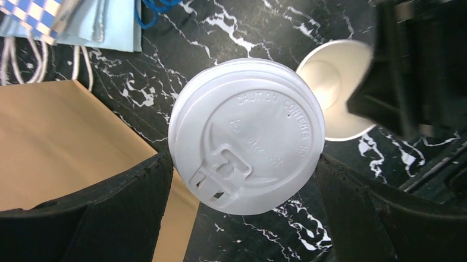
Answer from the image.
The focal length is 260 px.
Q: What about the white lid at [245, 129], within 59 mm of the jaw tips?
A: yes
